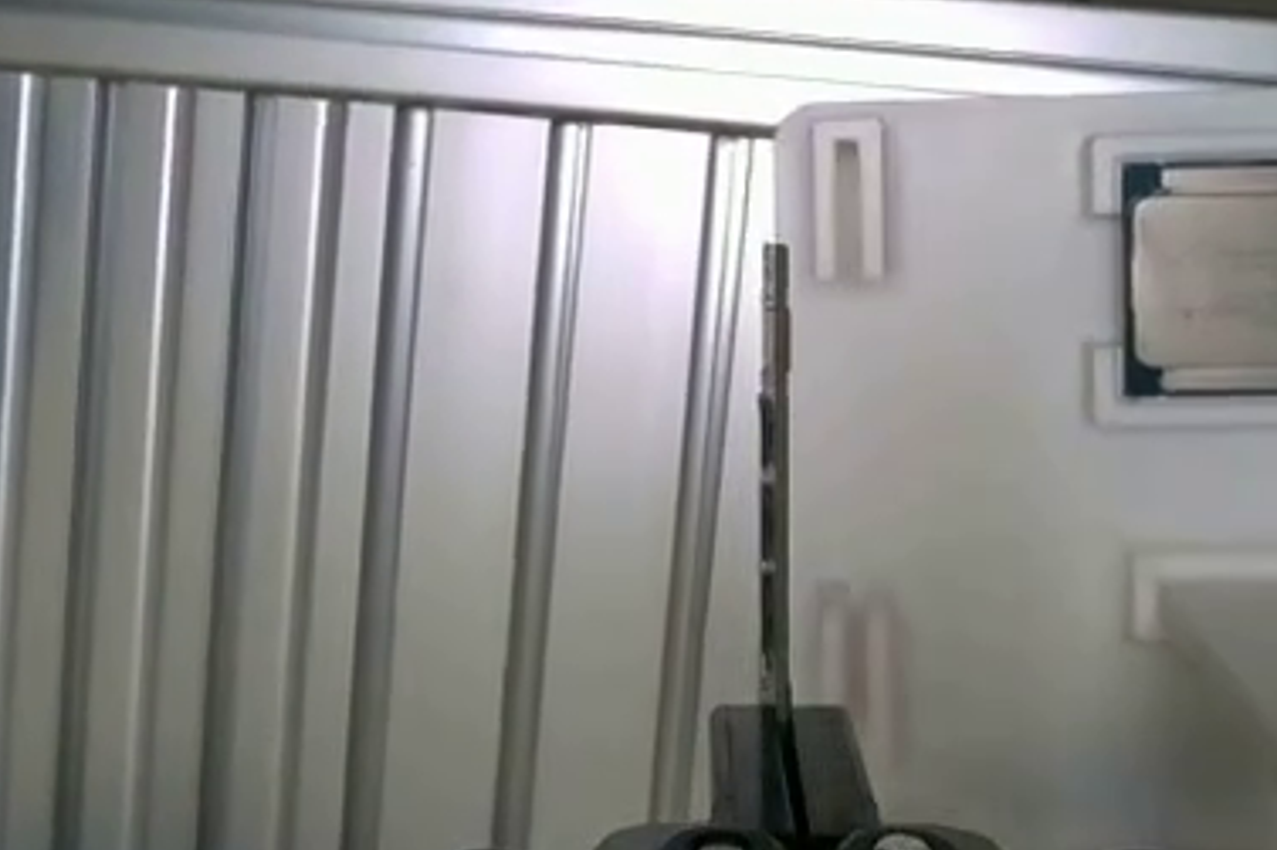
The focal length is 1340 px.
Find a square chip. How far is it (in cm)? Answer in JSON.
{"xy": [1224, 235], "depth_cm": 29.2}
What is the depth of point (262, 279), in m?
0.338
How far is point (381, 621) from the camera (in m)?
0.338
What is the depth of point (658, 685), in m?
0.331
